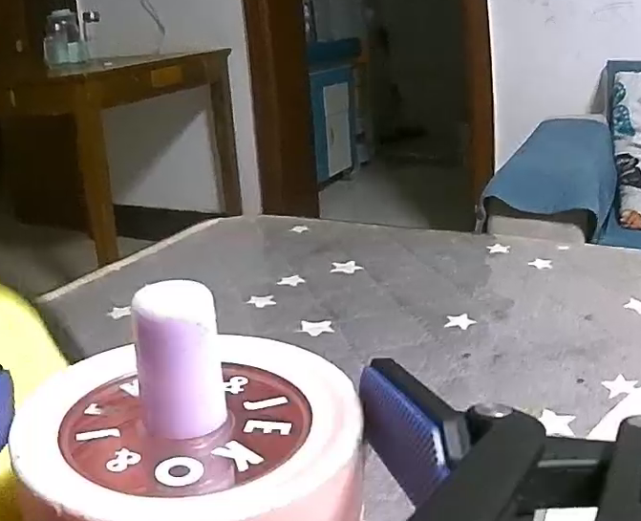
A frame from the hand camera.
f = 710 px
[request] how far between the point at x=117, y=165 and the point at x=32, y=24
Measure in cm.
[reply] Roughly 90.6 centimeters in a straight line.
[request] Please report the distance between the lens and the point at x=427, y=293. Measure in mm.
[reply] It's roughly 534 millimeters from the lens.
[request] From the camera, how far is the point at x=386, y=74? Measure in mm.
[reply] Its depth is about 4402 millimeters.
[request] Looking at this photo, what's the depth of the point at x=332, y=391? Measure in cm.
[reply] 15.8 centimeters or so.
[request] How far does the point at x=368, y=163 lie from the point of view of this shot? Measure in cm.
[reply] It's roughly 389.5 centimeters from the lens.
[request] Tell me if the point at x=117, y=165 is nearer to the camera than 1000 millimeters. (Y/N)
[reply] N
